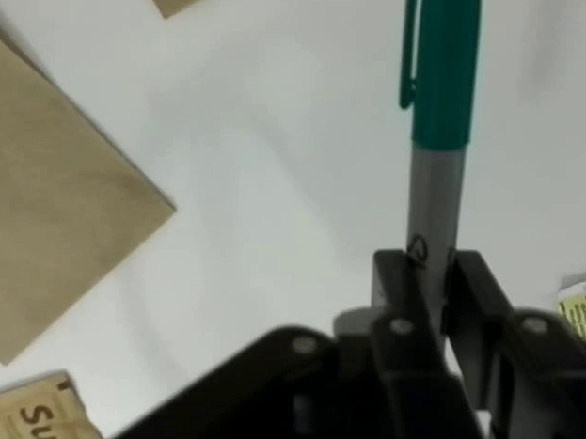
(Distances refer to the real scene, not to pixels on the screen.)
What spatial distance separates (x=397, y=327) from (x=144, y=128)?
0.537 ft

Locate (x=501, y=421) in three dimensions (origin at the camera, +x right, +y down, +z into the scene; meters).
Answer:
(0.040, 0.039, 0.131)

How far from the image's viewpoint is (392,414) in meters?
0.095

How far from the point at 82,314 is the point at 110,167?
2.54 inches

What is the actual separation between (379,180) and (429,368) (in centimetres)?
16.0

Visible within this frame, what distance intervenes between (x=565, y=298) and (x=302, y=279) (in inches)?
4.14

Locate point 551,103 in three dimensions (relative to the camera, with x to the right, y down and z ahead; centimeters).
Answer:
(9.5, -4.3, 25.3)

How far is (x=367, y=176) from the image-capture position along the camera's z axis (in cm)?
26.4

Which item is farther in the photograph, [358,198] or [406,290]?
[358,198]

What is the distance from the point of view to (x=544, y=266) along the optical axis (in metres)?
0.272

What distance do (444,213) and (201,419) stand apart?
0.084 metres

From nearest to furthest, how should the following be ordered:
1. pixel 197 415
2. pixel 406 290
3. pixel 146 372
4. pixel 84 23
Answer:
pixel 197 415 → pixel 406 290 → pixel 84 23 → pixel 146 372

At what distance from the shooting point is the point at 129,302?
0.928ft

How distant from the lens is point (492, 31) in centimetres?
24.7

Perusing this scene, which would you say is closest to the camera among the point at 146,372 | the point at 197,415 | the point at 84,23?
the point at 197,415

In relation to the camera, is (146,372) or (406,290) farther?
(146,372)

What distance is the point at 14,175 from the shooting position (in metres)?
0.266

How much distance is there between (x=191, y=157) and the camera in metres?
0.265

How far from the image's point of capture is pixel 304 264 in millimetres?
276

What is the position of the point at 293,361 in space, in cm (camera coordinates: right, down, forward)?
(0.0, 2.4, 11.5)

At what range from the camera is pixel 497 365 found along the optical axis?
0.132 meters

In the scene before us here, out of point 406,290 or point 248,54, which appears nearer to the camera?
point 406,290
